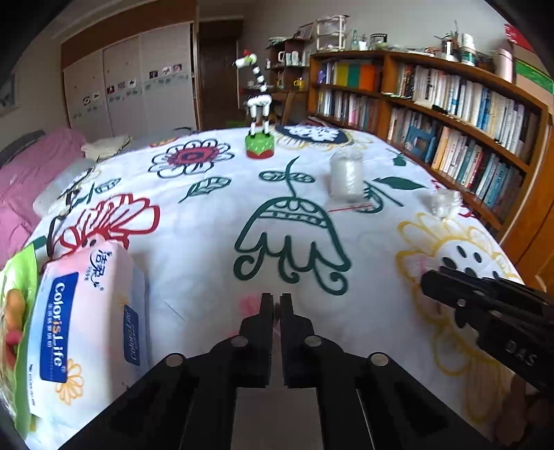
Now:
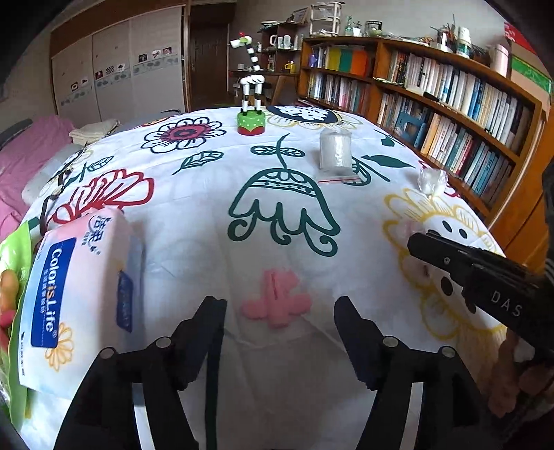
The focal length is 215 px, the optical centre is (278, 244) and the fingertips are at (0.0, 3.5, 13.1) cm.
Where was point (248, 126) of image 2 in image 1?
[256, 149]
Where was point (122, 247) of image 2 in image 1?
[125, 283]
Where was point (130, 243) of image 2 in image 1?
[133, 278]
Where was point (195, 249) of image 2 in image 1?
[199, 286]
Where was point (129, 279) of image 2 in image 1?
[134, 313]
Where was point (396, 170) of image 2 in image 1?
[409, 192]
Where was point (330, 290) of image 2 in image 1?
[339, 333]
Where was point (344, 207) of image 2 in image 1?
[356, 238]
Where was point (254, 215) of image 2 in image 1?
[261, 250]
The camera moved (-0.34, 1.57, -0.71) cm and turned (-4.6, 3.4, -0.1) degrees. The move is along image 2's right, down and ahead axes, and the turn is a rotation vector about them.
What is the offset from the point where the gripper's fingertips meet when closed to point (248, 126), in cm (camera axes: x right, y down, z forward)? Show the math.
In image 1: (256, 149)
Lens distortion: too large to triangulate
Depth by eye ≈ 28.7 cm
Right of the camera ≈ -4.6 cm
Down from the camera ≈ -17.9 cm
From the fingertips = (right, down, depth) − fingertips = (-4.6, -17.9, 28.7) − (0.0, 3.5, 13.1) = (-4.6, -21.4, 15.6) cm
Between the fingers? no
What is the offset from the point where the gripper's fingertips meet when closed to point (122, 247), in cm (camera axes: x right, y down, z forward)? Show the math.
In image 1: (125, 283)
Lens distortion: too large to triangulate
Depth by eye ≈ 11.2 cm
Right of the camera ≈ -10.1 cm
Down from the camera ≈ 0.2 cm
From the fingertips = (right, down, depth) − fingertips = (-10.1, 0.2, 11.2) − (0.0, 3.5, 13.1) = (-10.1, -3.3, -1.9) cm
Between the fingers? no
